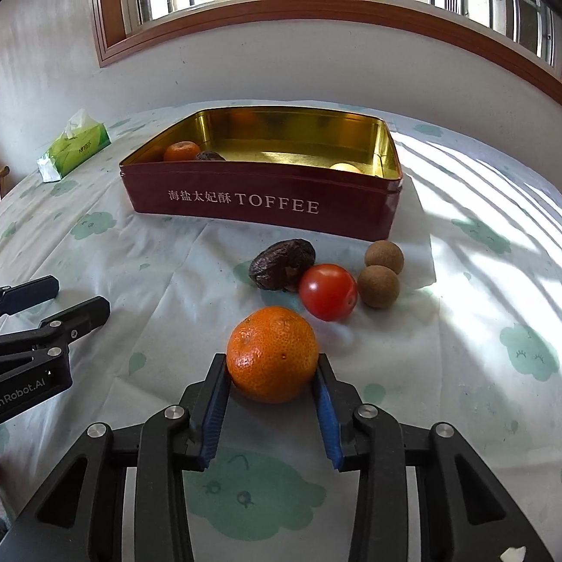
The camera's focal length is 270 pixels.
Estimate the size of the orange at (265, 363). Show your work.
Actual span ≈ 3.9 cm
Edge pixels: (242, 392), (302, 317)
Span in the image = sqrt((302 - 242)^2 + (392 - 317)^2) = 96 px
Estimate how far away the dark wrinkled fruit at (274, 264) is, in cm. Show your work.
Actual span ≈ 3.3 cm
Edge pixels: (250, 264), (312, 265)
Span in the image = sqrt((312 - 250)^2 + (265 - 264)^2) = 62 px
Distance from the camera = focal length * actual span / span in the image = 270 * 3.3 / 62 = 14.4 cm
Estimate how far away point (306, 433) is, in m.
0.109
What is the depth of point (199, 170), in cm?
17.5
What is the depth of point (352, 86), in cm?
47.6
